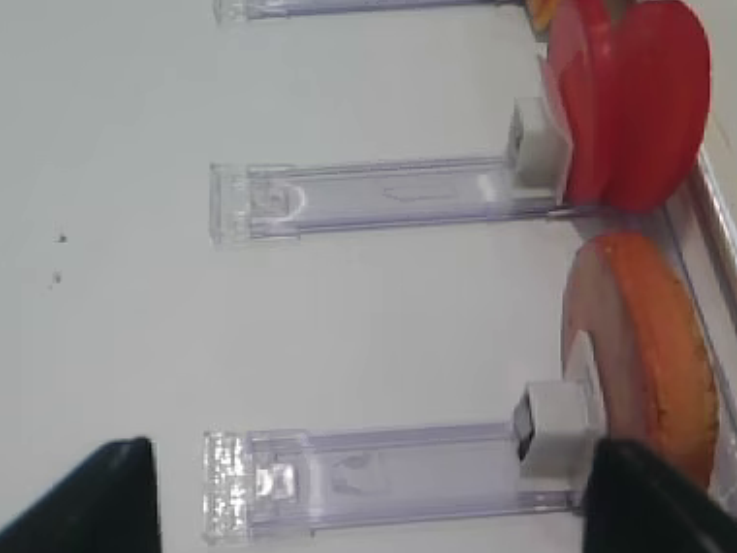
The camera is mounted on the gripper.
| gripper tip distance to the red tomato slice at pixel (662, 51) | 27.2 cm |
